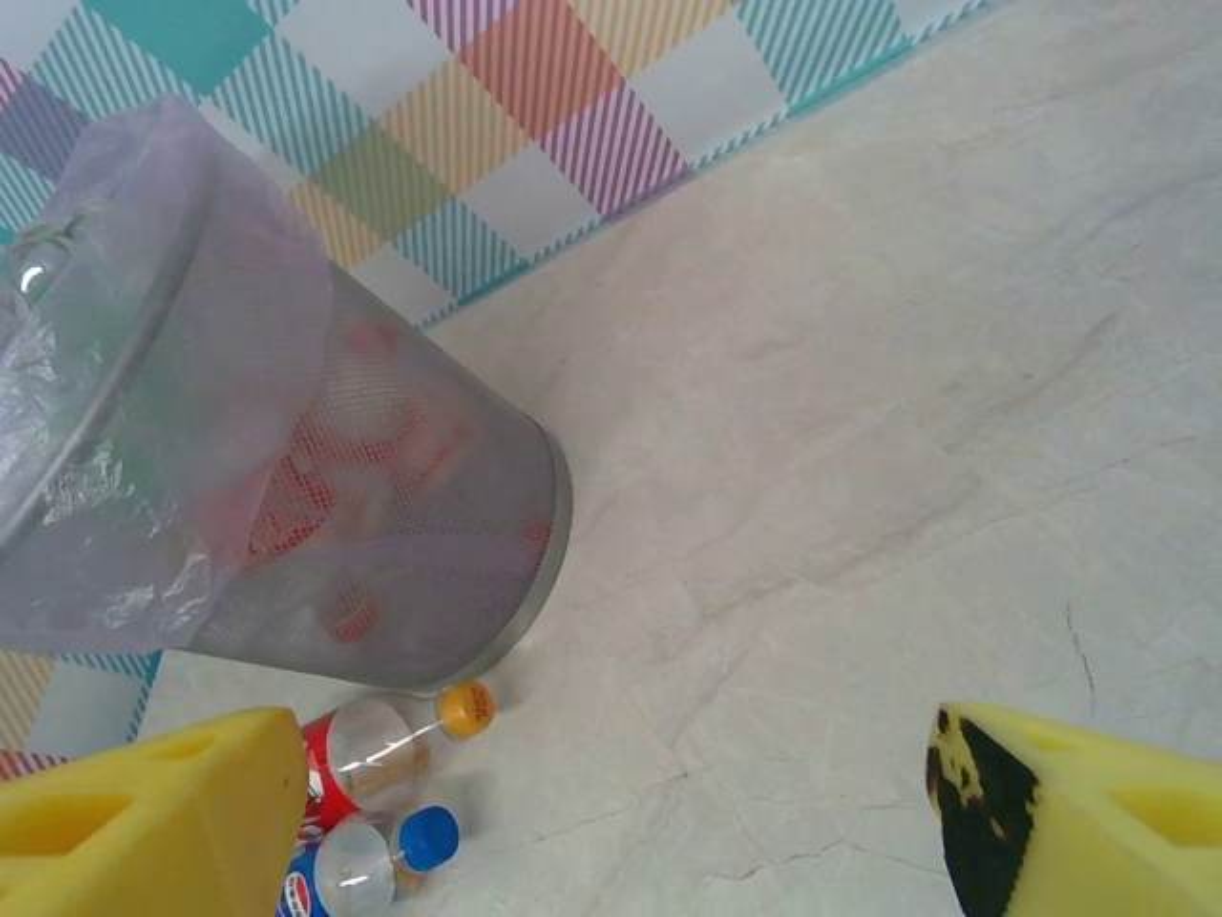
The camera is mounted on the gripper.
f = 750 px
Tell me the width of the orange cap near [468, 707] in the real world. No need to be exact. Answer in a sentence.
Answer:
The width of the orange cap near [468, 707] is 3 cm.
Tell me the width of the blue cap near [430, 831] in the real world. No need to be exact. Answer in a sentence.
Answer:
Measured across, the blue cap near [430, 831] comes to 3 cm.
